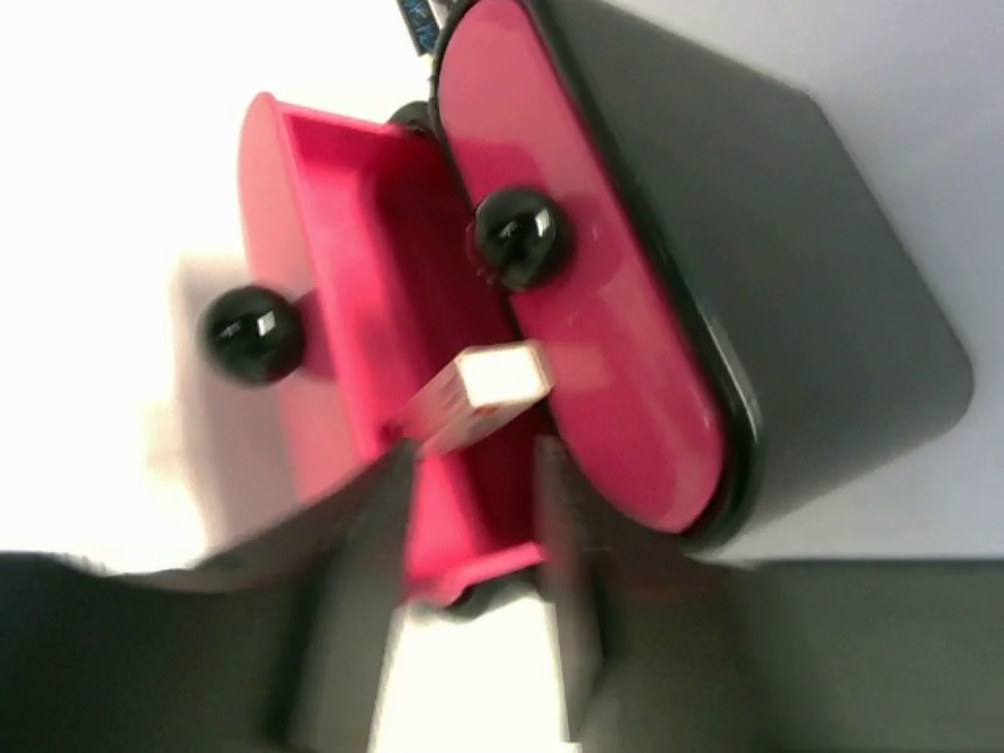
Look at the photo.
Q1. Set the gripper width for the black round knob @ (253, 328): how wide is it? Report lengths in millimetres.
A1. ~26mm.

